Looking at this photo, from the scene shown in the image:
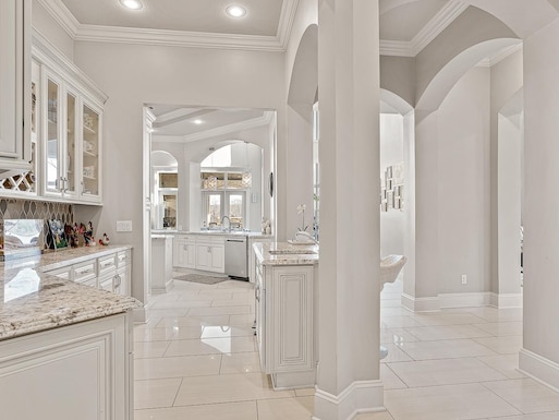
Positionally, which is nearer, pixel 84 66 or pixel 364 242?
pixel 364 242

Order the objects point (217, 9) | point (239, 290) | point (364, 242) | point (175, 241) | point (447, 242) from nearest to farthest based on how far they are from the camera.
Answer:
1. point (364, 242)
2. point (217, 9)
3. point (447, 242)
4. point (239, 290)
5. point (175, 241)

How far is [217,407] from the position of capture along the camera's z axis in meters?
2.13

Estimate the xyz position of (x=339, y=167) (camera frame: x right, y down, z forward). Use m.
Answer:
(0.35, -0.24, 2.02)

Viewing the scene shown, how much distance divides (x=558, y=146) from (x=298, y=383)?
2.39 meters

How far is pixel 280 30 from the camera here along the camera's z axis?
3.86 metres

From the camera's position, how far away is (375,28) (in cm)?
213

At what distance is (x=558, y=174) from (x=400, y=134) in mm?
4141

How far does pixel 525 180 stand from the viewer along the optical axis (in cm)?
257

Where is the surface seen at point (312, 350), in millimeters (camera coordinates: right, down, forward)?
(225, 968, 2374)

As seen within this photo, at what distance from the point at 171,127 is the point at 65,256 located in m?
4.74

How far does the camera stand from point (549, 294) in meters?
2.37

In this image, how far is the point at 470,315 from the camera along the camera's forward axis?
13.2ft

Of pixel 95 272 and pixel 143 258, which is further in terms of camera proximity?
pixel 143 258

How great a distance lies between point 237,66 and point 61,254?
8.90 ft

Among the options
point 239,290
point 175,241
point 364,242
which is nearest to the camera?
point 364,242

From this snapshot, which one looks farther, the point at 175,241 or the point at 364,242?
the point at 175,241

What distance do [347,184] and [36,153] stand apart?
2528mm

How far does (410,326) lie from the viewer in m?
3.70

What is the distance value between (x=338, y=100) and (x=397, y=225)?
4.63 m

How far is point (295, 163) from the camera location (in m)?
3.90

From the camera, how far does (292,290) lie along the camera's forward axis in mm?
2342

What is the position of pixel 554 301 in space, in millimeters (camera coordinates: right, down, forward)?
(1882, 628, 2335)
